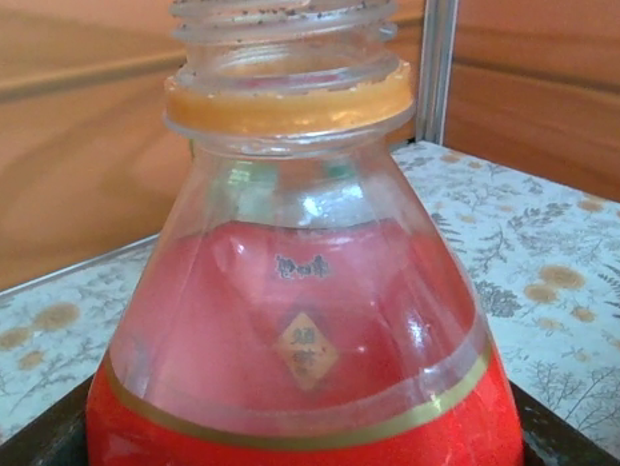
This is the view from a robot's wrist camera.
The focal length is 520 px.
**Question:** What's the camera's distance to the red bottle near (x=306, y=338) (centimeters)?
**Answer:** 7 cm.

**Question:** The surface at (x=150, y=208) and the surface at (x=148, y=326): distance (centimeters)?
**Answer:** 57 cm.

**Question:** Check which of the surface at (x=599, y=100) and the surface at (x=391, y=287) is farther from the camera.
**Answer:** The surface at (x=599, y=100).

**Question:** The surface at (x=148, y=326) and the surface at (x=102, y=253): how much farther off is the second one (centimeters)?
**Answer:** 53 cm.

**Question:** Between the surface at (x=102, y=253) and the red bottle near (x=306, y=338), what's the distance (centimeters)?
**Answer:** 58 cm.

